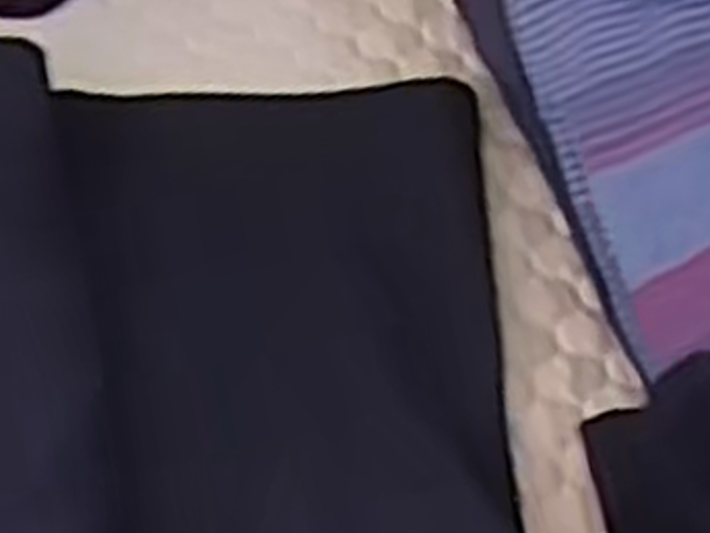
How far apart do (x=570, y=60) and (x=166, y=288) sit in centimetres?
20.4

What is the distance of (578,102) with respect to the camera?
2.312ft

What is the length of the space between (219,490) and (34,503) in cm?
7.2

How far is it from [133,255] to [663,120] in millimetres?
235

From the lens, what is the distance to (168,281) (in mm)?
696

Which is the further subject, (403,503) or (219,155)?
(219,155)

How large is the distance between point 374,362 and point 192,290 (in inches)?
3.37

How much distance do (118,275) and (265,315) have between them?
0.214ft

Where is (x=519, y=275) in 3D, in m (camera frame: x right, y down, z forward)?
(0.075, 0.004, 0.735)

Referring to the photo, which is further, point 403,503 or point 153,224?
point 153,224

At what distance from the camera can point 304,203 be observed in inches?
27.96

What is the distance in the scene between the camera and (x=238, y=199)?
71.4 cm

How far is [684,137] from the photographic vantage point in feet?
2.250

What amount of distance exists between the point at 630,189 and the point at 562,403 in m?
0.097

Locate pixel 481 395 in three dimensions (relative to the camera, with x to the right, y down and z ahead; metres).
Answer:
(0.053, 0.054, 0.673)

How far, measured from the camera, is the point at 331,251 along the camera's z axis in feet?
2.298

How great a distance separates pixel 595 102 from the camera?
0.704 m

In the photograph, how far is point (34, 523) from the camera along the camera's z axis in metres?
0.632

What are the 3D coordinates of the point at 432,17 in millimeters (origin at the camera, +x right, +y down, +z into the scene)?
(40, -127, 826)

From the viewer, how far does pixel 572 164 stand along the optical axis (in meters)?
0.695
